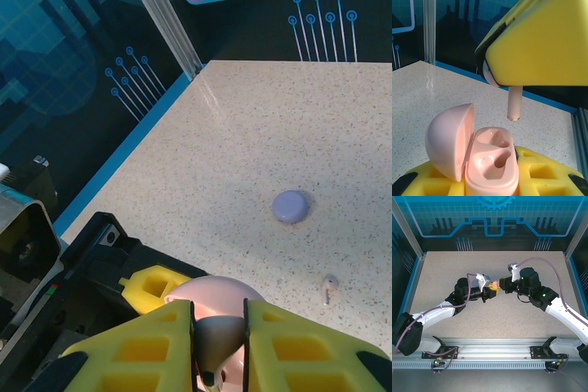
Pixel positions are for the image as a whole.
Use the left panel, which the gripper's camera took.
* **the closed purple round case at <289, 205> sideways correction (cm):** right 9.9
* **remaining stroke from the gripper tips to the closed purple round case at <289, 205> (cm):** 32.1
